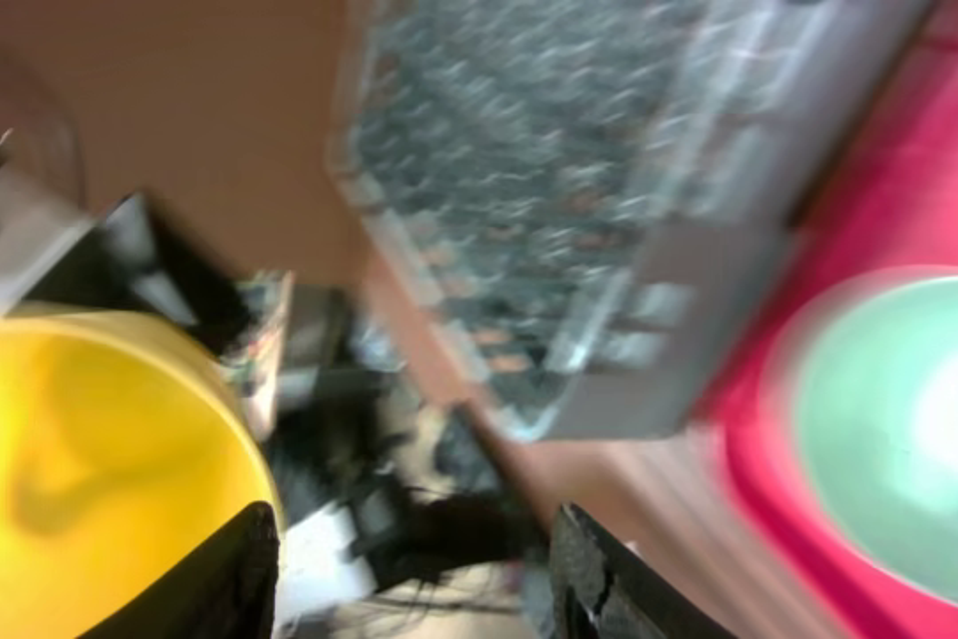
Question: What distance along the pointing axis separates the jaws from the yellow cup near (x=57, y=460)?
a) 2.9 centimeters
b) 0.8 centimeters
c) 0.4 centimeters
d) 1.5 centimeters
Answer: a

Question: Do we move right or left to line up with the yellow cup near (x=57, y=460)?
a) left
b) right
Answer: a

